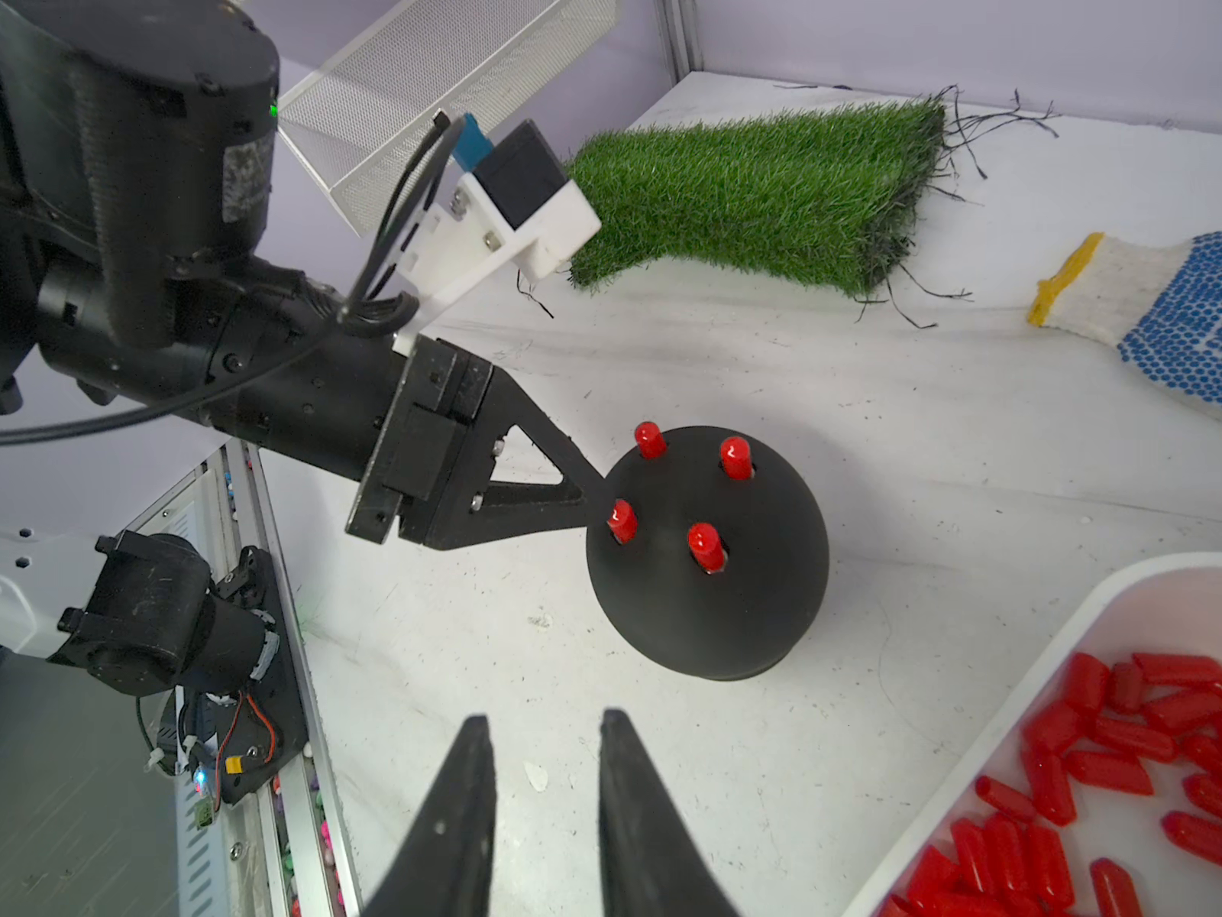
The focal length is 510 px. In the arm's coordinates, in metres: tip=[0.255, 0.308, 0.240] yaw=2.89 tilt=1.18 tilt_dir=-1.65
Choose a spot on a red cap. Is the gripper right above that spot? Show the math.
Red cap: pixel (707, 549)
Spot straight below the gripper: (709, 838)
Gap right in the picture ≈ 0.032 m
Gap up in the picture ≈ 0.080 m
Picture right, in the arm's axes = (cos(yaw), sin(yaw)) = (cos(2.89), sin(2.89)) = (-0.969, 0.249)
Picture up, in the arm's axes = (-sin(yaw), cos(yaw)) = (-0.249, -0.969)
Move = gap right · picture right + gap up · picture up = 0.032 · (-0.969, 0.249) + 0.080 · (-0.249, -0.969) = (-0.051, -0.070) m
Target = tip + move = (0.255, 0.308) + (-0.051, -0.070) = (0.204, 0.238) m
Distance to move = √((-0.051)² + (-0.070)²) = 0.087 m
Lined up (within 0.02 m)? 0.087 ≥ 0.02, so no
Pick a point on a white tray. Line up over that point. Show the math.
White tray: pixel (1135, 603)
Spot straight below the gripper: (709, 838)
Gap right in the picture ≈ 0.183 m
Gap up in the picture ≈ 0.065 m
Picture right, in the arm's axes = (cos(yaw), sin(yaw)) = (cos(2.89), sin(2.89)) = (-0.969, 0.249)
Picture up, in the arm's axes = (-sin(yaw), cos(yaw)) = (-0.249, -0.969)
Move = gap right · picture right + gap up · picture up = 0.183 · (-0.969, 0.249) + 0.065 · (-0.249, -0.969) = (-0.194, -0.017) m
Target = tip + move = (0.255, 0.308) + (-0.194, -0.017) = (0.061, 0.291) m
Distance to move = √((-0.194)² + (-0.017)²) = 0.195 m
Lined up before the move (within 0.02 m)? 0.195 ≥ 0.02, so no
